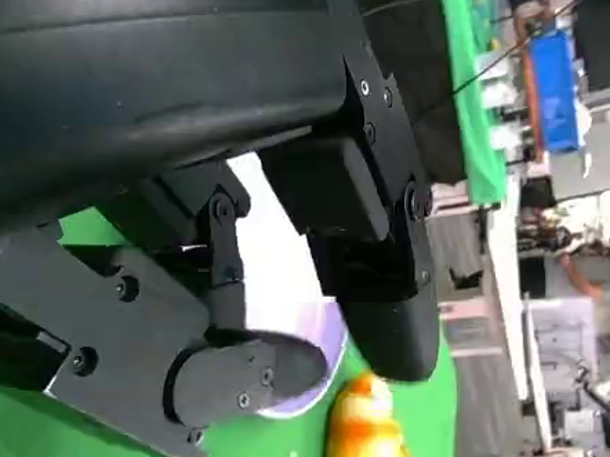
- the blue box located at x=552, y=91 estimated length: 25.2cm
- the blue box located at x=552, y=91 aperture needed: 8.2cm
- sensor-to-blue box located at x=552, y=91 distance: 113.2cm
